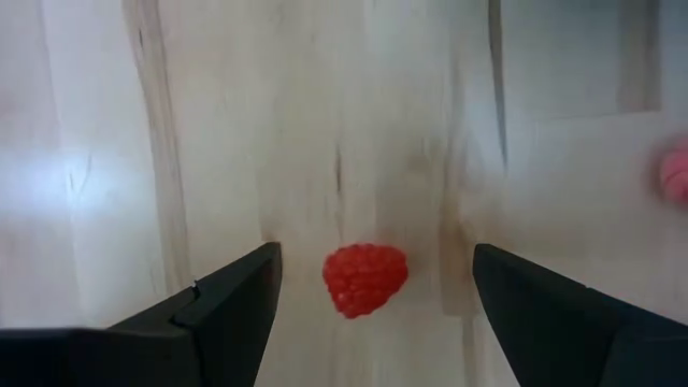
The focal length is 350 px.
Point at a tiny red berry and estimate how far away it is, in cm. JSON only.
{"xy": [366, 281], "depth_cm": 12.2}
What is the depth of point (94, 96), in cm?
15.2
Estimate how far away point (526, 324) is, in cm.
8.0
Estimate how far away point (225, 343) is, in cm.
6.9
